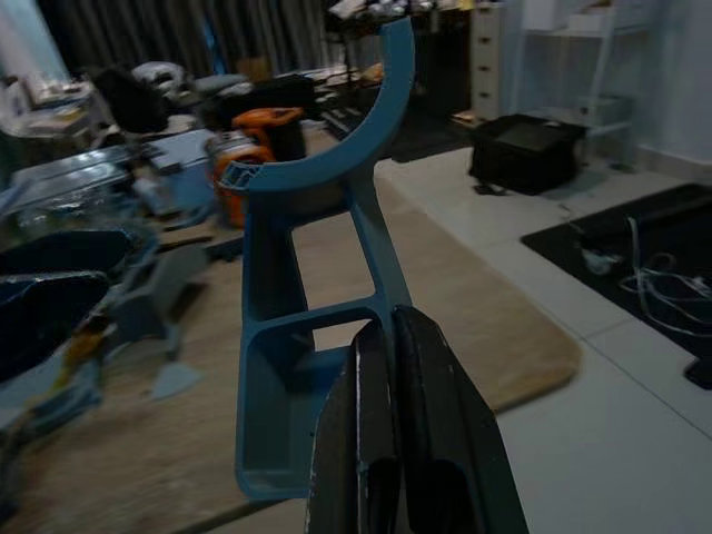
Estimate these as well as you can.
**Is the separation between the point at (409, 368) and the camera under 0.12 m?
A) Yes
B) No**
A

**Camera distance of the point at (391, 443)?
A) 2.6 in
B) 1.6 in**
A

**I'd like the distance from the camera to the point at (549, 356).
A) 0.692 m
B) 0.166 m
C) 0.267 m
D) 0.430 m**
C

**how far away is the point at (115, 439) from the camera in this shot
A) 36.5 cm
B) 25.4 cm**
B

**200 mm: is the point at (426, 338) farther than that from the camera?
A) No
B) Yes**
A

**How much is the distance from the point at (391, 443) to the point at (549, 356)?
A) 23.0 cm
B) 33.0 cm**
A

